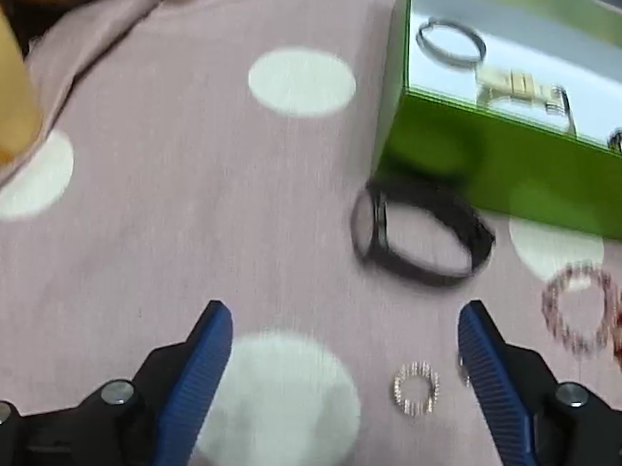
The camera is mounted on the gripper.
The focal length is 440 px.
will need to grip the black watch, how wide is it
a. 6.0 in b. 12.3 in c. 1.4 in d. 2.9 in
d
need distance the green box seen at (x=512, y=164) to the black watch seen at (x=480, y=239)
a. 1.7 in b. 5.8 in c. 3.1 in
a
